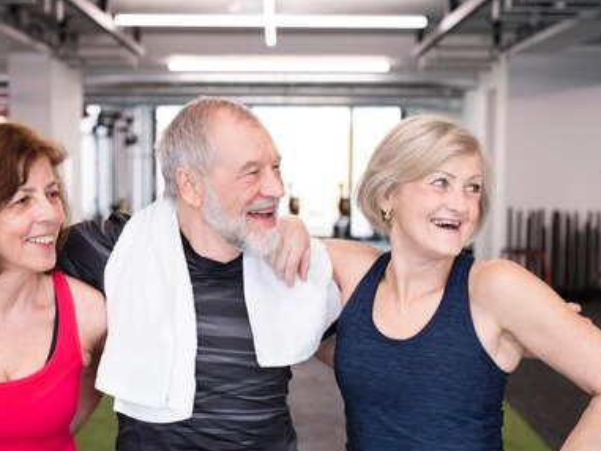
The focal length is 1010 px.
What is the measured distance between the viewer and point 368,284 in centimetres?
173

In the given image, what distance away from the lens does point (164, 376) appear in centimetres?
159

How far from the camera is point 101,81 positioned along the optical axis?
1306 centimetres

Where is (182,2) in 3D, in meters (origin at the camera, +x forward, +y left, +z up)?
(9.05, 1.07, 2.01)

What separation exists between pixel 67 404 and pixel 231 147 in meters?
0.50

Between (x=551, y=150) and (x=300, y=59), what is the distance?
302 centimetres

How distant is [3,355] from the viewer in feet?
5.22

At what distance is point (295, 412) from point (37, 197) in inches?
174

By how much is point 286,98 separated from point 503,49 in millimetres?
5889

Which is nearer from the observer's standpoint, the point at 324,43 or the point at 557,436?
the point at 557,436

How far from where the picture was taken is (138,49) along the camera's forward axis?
28.6 feet

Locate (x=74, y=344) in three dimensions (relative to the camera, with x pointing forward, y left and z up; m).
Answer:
(1.63, 0.37, -0.20)

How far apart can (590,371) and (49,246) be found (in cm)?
87

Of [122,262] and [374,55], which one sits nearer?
[122,262]

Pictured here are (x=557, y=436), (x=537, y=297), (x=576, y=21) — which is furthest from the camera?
(x=576, y=21)

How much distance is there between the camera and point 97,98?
614 inches

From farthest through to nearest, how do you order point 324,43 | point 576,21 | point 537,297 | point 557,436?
point 324,43
point 576,21
point 557,436
point 537,297

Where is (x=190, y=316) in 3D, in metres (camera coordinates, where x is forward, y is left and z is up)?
(1.65, 0.18, -0.15)

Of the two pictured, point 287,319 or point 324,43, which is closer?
point 287,319

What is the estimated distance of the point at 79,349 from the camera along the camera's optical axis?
5.40 feet

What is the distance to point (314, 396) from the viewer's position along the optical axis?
20.7 feet

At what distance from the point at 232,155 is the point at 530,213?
10.0 m

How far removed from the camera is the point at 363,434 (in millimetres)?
1662
